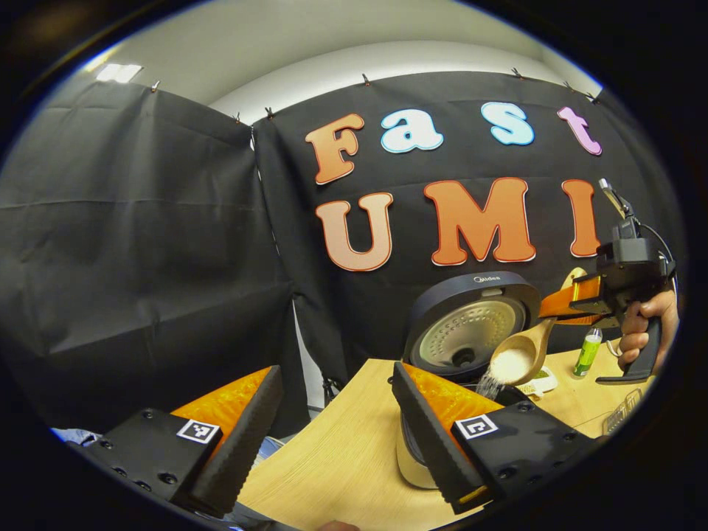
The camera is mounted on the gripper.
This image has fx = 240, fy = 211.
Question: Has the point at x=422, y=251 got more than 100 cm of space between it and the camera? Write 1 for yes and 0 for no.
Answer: 0

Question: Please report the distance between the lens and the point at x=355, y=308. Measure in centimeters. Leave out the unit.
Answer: 96.5

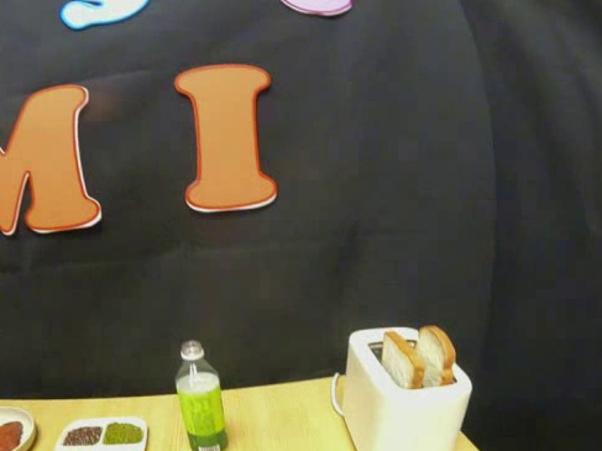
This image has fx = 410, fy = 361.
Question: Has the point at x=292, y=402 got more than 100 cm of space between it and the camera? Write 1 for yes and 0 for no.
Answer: 0

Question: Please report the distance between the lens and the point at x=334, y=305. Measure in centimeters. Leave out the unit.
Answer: 74.5

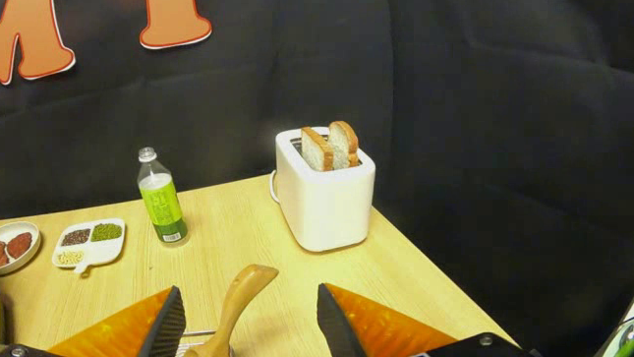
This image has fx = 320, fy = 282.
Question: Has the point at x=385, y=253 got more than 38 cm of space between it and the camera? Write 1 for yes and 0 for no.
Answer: 1

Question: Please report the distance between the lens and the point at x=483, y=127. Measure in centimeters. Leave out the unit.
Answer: 62.8

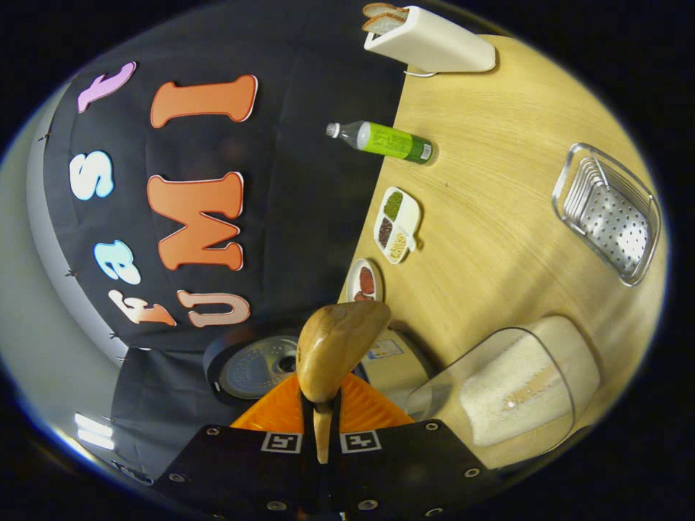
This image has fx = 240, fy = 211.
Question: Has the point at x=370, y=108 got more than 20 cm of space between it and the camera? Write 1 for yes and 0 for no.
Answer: 1

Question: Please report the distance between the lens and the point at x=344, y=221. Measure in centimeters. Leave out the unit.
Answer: 70.8

